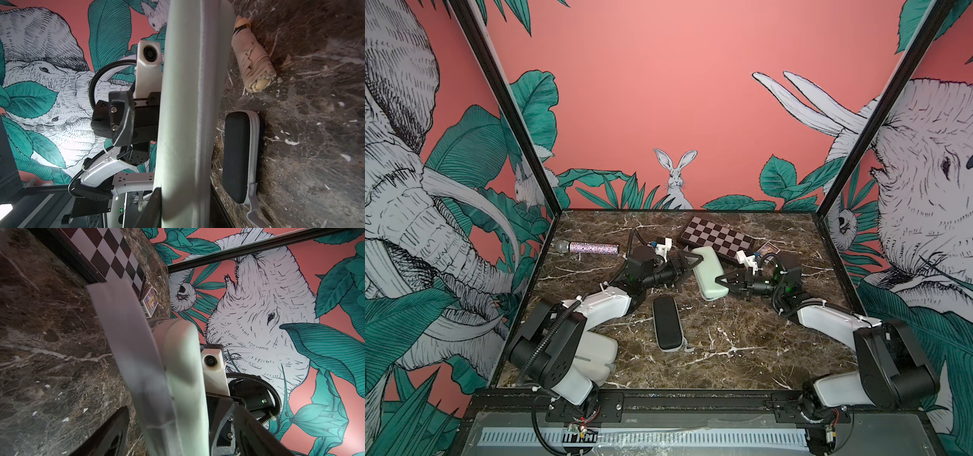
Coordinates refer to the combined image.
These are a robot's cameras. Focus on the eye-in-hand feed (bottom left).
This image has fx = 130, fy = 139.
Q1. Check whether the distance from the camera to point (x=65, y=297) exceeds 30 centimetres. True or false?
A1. false

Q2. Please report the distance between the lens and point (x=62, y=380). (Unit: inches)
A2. 7.1 inches

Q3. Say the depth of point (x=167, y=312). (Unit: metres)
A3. 0.609 metres

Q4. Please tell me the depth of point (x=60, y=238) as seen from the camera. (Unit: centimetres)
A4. 16.7 centimetres

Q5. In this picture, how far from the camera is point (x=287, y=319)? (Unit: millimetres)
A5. 579 millimetres

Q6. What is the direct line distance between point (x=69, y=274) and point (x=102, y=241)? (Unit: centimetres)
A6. 8.5 centimetres

